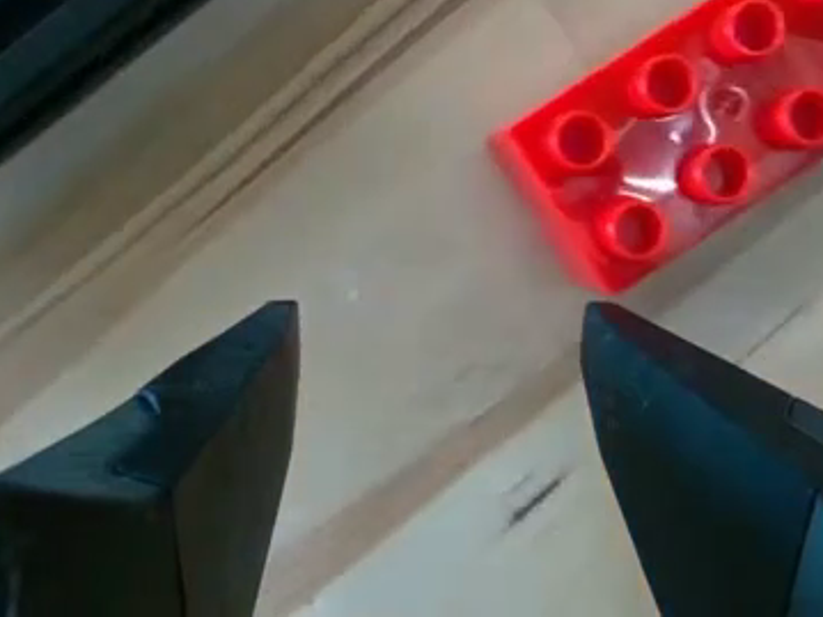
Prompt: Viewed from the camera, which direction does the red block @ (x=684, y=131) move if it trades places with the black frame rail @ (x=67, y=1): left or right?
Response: Left

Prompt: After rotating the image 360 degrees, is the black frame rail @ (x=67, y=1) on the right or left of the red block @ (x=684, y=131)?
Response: Left

